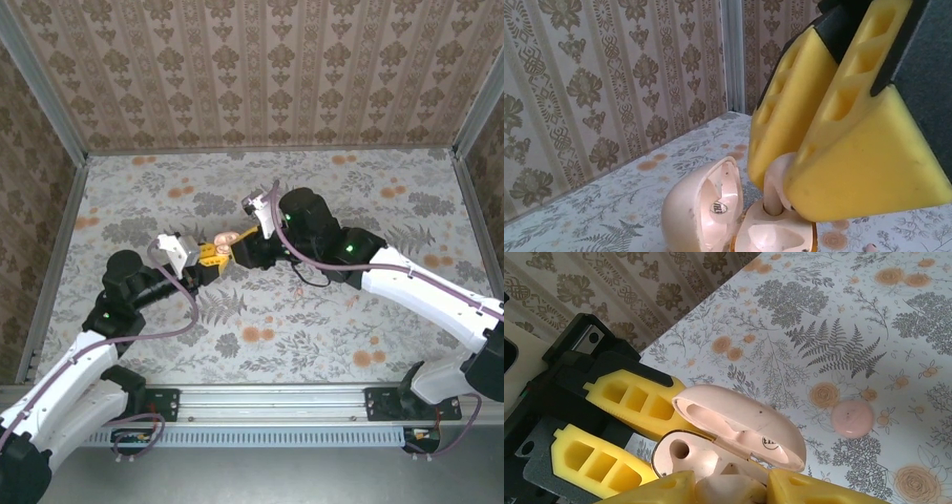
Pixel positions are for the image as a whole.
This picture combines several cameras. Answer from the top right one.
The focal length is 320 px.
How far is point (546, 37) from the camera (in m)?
0.509
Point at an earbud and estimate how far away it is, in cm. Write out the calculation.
Location: (780, 186)
Endpoints: (777, 215), (780, 156)
Apparent size = √((780 − 777)² + (215 − 156)²) = 59 px
True size ≈ 1.7 cm
Depth = focal length × true size / apparent size = 320 × 1.7 / 59 = 9.2 cm
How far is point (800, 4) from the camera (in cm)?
74.8
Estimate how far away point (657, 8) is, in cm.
66.8
